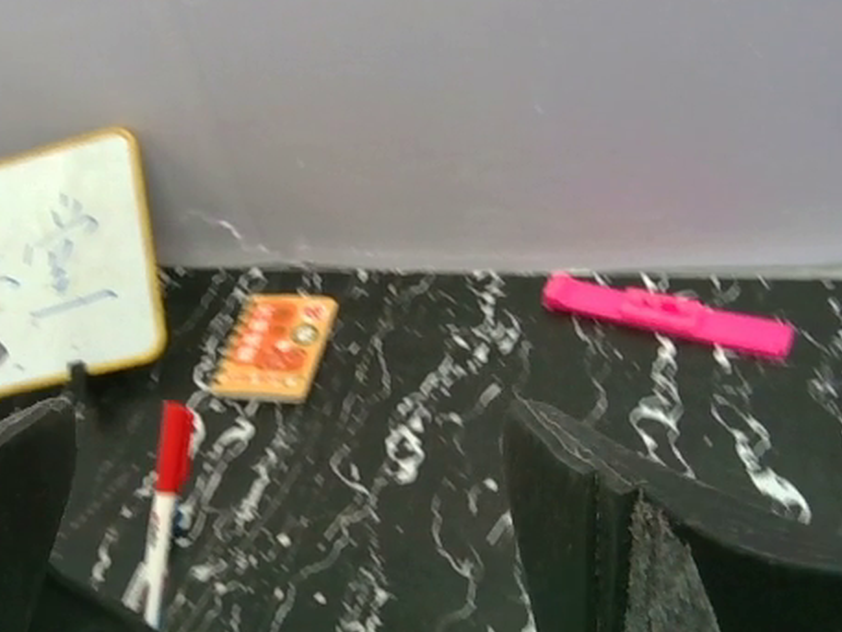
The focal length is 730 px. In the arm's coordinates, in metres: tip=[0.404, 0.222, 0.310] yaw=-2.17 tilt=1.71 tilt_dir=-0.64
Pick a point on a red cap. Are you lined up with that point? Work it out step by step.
Red cap: at (175, 417)
Spot straight below the gripper: below the image
Gap right in the image ≈ -0.095 m
Gap up in the image ≈ 0.121 m
Image right, in the arm's axes = (cos(yaw), sin(yaw)) = (cos(-2.17), sin(-2.17)) = (-0.564, -0.826)
Image up, in the arm's axes = (-sin(yaw), cos(yaw)) = (0.826, -0.564)
Move = gap right × image right + gap up × image up = -0.095 × (-0.564, -0.826) + 0.121 × (0.826, -0.564) = (0.154, 0.010) m
Target = tip + move = (0.404, 0.222) + (0.154, 0.010) = (0.558, 0.232) m
Distance to move = √(0.154² + 0.010²) = 0.154 m
Lined up (within 0.02 m)? 0.154 ≥ 0.02, so no
